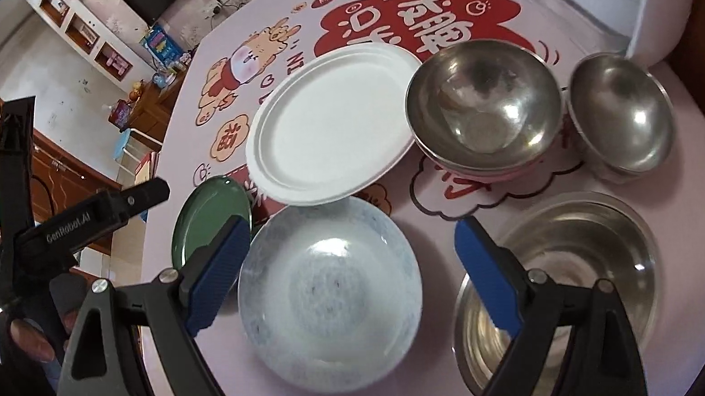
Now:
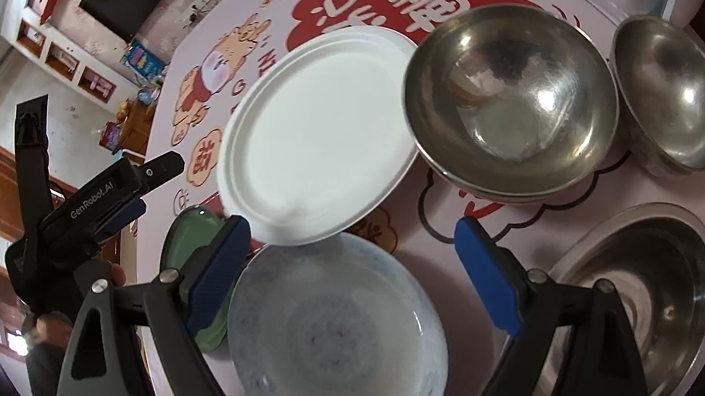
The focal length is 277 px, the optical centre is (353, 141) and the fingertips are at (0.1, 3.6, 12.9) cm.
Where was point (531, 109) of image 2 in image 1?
[501, 118]
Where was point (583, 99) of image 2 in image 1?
[538, 113]
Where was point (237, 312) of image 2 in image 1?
[250, 264]
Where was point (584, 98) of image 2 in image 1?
[539, 112]
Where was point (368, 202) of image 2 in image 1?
[371, 175]
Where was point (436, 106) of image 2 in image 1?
[429, 110]
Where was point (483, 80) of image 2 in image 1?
[466, 94]
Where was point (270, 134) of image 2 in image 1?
[294, 123]
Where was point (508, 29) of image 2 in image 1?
[489, 59]
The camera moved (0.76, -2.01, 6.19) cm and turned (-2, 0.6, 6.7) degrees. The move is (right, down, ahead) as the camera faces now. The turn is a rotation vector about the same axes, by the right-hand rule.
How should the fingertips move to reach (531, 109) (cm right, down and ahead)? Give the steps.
In image 1: (501, 118)
Lens distortion: too large to triangulate
Depth ≈ 14.0 cm
Right of the camera ≈ 10.7 cm
Down from the camera ≈ -1.9 cm
Offset = (right, down, depth) - fingertips = (10.7, -1.9, 14.0) - (0.1, 3.6, 12.9) = (10.6, -5.5, 1.1) cm
Between the fingers? no
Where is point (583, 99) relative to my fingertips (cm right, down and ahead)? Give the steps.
In image 1: (538, 113)
Lens distortion: too large to triangulate
Depth ≈ 11.0 cm
Right of the camera ≈ 12.5 cm
Down from the camera ≈ -2.3 cm
Offset = (right, down, depth) - fingertips = (12.5, -2.3, 11.0) - (0.1, 3.6, 12.9) = (12.4, -5.9, -1.9) cm
Between the fingers? no
